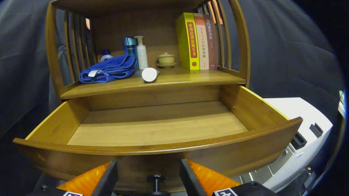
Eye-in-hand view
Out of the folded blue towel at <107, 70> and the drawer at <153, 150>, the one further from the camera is the folded blue towel.
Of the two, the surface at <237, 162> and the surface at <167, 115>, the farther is the surface at <167, 115>.
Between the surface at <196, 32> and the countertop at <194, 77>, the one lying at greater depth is the surface at <196, 32>.
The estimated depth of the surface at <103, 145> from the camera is 27.3 centimetres.
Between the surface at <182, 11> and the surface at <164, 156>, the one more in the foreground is the surface at <164, 156>.
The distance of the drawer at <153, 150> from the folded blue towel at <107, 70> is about 35.9 centimetres.
